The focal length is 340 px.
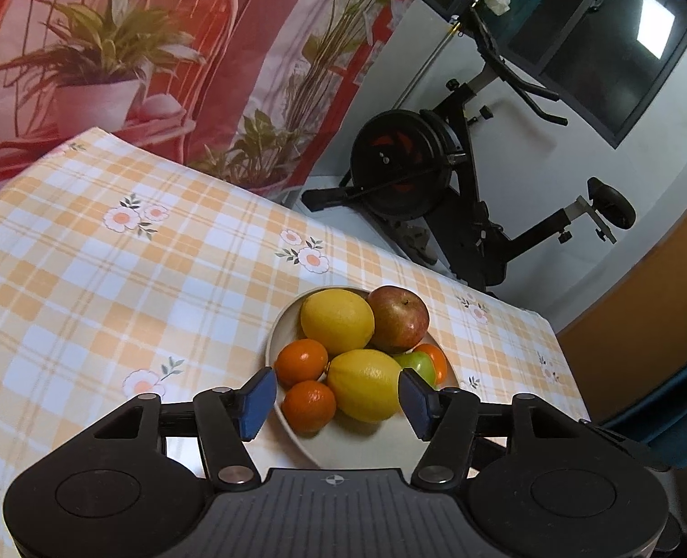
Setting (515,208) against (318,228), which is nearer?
(318,228)

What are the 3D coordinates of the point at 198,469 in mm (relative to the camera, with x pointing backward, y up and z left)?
(-180, -123, 94)

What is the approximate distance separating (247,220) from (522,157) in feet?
4.342

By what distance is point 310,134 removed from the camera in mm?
863

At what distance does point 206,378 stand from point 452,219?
1.205 m

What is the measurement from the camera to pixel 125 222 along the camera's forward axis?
0.921ft

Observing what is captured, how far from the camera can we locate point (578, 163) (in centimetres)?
109.3

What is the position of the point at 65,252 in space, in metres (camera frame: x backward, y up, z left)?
(-0.224, 0.027, 0.244)

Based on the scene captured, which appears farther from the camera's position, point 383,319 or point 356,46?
point 356,46

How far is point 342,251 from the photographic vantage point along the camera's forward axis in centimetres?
42.6

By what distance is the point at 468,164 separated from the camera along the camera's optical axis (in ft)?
3.836

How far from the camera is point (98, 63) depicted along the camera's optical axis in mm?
297

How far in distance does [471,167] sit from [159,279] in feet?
3.884

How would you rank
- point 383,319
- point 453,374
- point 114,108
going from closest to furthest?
point 383,319 → point 453,374 → point 114,108

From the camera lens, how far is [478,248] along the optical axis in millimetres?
1214

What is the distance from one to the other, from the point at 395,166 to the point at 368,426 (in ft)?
4.053

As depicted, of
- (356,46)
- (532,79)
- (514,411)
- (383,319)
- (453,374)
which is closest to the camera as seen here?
(514,411)

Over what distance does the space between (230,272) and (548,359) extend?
1.770ft

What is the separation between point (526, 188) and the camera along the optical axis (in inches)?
50.08

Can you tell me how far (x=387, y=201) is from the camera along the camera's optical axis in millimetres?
1424

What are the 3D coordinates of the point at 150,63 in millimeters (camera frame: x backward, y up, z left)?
(-370, 327, 283)

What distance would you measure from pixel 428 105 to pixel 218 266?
1.508 metres

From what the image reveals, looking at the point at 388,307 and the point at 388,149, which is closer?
the point at 388,307
